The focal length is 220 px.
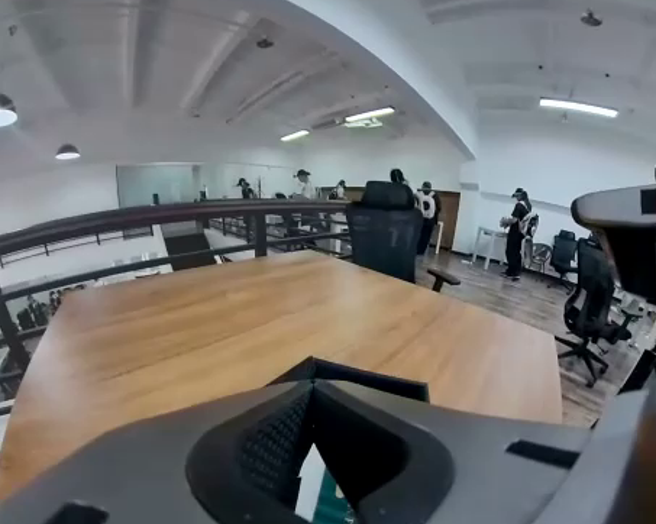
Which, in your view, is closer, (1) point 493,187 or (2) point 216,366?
(2) point 216,366

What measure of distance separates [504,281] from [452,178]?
248.2cm

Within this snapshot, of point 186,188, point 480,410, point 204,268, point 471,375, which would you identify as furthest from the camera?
point 186,188

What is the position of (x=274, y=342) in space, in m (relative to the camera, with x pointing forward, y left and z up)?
(0.380, 0.098, -0.149)

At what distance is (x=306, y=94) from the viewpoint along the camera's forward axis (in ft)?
13.674

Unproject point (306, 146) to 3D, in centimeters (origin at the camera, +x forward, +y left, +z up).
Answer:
(625.1, 62.0, 350.6)

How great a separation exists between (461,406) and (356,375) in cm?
20.1

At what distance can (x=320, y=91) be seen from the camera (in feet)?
13.184

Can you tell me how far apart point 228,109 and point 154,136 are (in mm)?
2025

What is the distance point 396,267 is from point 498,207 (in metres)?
4.078

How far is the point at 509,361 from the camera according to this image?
0.347 m

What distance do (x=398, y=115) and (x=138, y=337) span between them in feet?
18.360

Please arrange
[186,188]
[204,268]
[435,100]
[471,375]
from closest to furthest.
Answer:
1. [471,375]
2. [204,268]
3. [435,100]
4. [186,188]

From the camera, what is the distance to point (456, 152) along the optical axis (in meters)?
4.222

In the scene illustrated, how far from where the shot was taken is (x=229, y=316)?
0.445 metres

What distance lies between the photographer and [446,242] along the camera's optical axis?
4818mm

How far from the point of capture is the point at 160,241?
11.992 ft

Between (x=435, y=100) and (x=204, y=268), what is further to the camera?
(x=435, y=100)

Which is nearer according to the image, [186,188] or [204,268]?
[204,268]

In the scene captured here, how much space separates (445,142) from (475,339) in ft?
17.440

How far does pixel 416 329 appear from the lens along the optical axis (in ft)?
1.497

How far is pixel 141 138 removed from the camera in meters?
3.957

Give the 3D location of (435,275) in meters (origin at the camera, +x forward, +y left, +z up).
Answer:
(1.205, -0.620, -0.074)
